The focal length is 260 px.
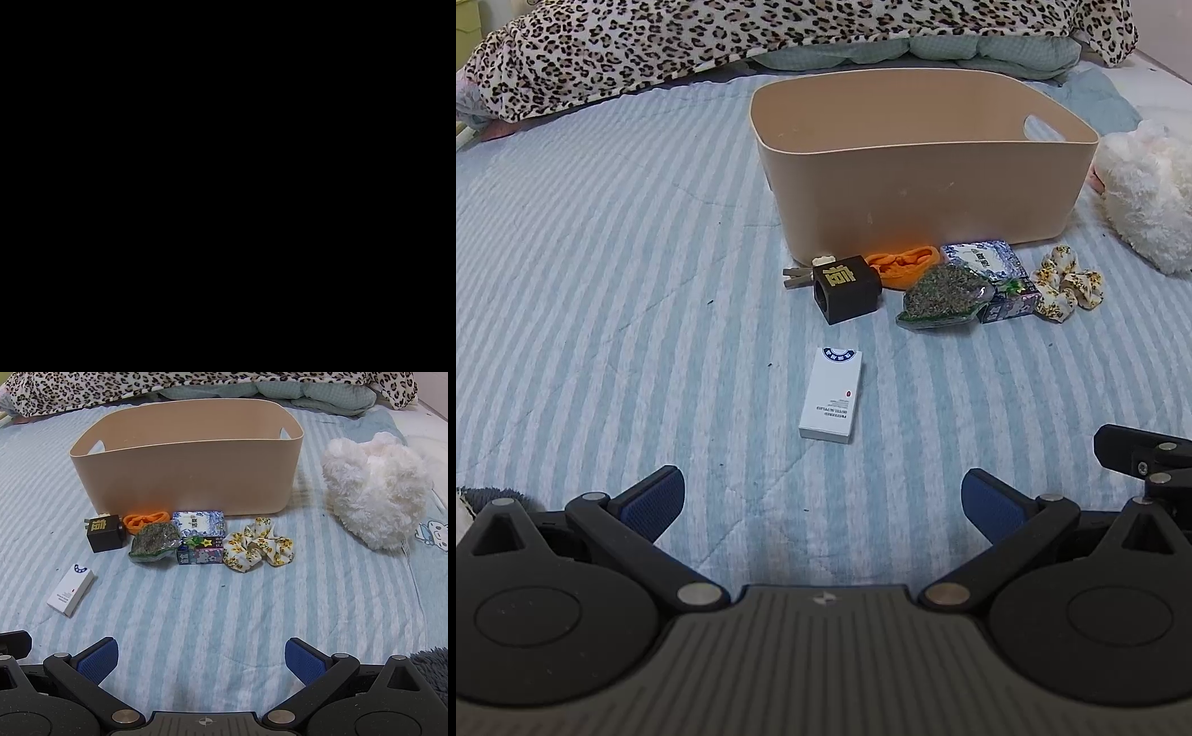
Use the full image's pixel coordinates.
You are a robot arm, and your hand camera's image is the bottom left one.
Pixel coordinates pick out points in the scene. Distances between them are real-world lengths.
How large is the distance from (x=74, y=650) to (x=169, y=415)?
15.77 inches

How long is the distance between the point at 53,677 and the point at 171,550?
221 mm

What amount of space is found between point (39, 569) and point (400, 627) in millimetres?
462

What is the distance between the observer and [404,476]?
252mm

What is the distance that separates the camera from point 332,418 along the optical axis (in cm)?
65.0

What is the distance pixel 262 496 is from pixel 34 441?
727mm

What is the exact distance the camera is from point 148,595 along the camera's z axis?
27.5cm

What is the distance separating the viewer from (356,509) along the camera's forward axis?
30.7 centimetres

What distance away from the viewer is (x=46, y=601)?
262 mm

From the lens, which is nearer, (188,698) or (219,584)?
(188,698)

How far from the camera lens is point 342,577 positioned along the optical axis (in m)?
0.30

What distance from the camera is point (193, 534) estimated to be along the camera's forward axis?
1.014 feet

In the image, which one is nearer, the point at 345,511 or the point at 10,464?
the point at 345,511

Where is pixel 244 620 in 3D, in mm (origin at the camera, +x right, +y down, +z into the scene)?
(21, 67, 260)

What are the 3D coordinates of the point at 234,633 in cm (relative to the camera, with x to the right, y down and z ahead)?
(1.1, 7.8, 25.1)

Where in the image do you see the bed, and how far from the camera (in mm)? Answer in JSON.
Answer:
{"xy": [242, 614], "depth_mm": 265}

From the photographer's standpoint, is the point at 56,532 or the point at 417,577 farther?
the point at 56,532

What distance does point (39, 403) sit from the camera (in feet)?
2.24
